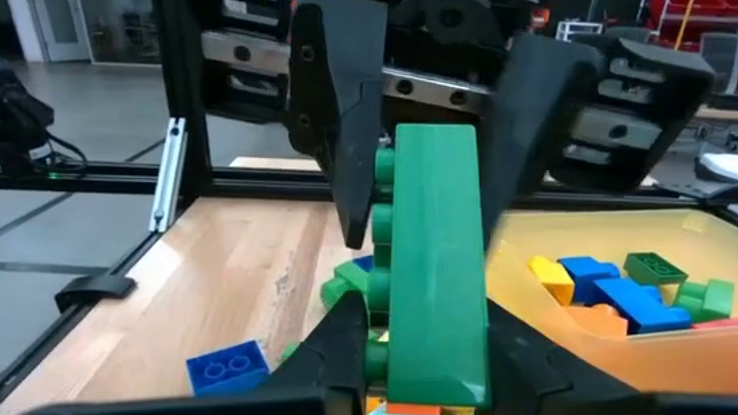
How wide is the green brick at (439,316) from the gripper's point of view? Roughly is fine.
Answer: 0.02 meters
depth of the yellow brick at (552,275)
(a) 0.39 meters (b) 0.77 meters (c) 0.20 meters
Answer: a
